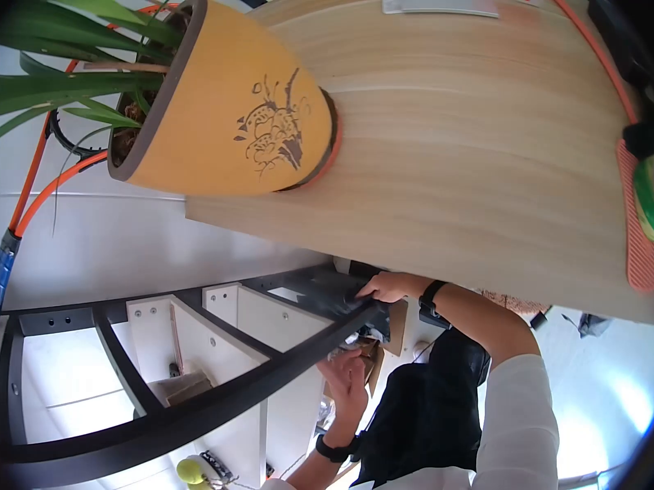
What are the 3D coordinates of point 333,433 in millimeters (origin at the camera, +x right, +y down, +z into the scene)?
(16, 311, 329)

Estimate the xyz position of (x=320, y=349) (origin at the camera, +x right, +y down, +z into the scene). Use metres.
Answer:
(-0.008, 0.162, 0.366)

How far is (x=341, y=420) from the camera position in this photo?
0.335 m

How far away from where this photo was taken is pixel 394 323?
73.0cm

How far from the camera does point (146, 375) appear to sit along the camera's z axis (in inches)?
12.81

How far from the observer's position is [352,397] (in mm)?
346

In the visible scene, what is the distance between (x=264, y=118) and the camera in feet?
0.445

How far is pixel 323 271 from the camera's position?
0.896 m

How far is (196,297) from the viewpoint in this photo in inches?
17.82

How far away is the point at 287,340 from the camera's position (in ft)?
1.475

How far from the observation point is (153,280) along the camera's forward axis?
36.1 centimetres
